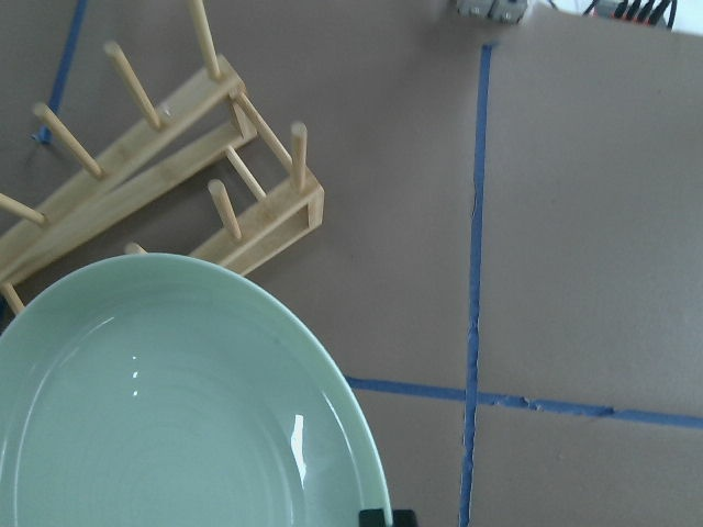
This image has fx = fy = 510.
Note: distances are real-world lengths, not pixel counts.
<question>How far is it from pixel (x=657, y=373) over to pixel (x=389, y=299)?</question>
<answer>Straight line: 25 cm.</answer>
<question>Estimate the true distance between pixel (x=555, y=305) and pixel (x=220, y=320).</question>
<answer>Straight line: 36 cm.</answer>
<question>camera to pixel (x=657, y=373) distance pls</question>
<answer>46 cm from the camera.</answer>
